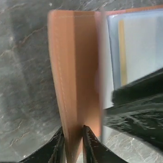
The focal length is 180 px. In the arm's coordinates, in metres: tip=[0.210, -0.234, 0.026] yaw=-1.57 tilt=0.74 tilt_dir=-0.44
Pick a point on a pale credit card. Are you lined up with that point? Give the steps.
Pale credit card: at (143, 46)
Going straight down, the gripper lands at: (73, 132)
Gap right in the picture ≈ 0.068 m
Gap up in the picture ≈ 0.070 m
Picture right, in the arm's axes = (cos(yaw), sin(yaw)) = (cos(-1.57), sin(-1.57)) = (0.001, -1.000)
Picture up, in the arm's axes = (-sin(yaw), cos(yaw)) = (1.000, 0.001)
Move = gap right * picture right + gap up * picture up = 0.068 * (0.001, -1.000) + 0.070 * (1.000, 0.001) = (0.070, -0.068) m
New position = tip + move = (0.210, -0.234) + (0.070, -0.068) = (0.280, -0.302) m
Distance to move = sqrt(0.070^2 + (-0.068)^2) = 0.098 m
Lined up (within 0.02 m)? 0.098 >= 0.02, so no
